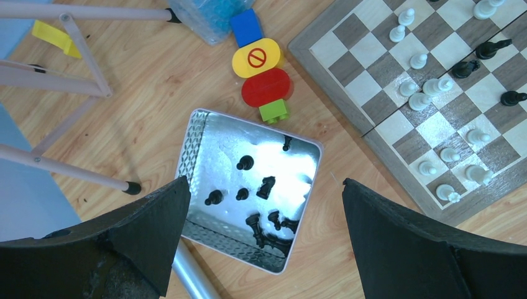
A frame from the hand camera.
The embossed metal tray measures 7.1 in across.
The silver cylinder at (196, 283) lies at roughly 14.9 in from the camera.
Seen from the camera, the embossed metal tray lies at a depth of 15.0 in.
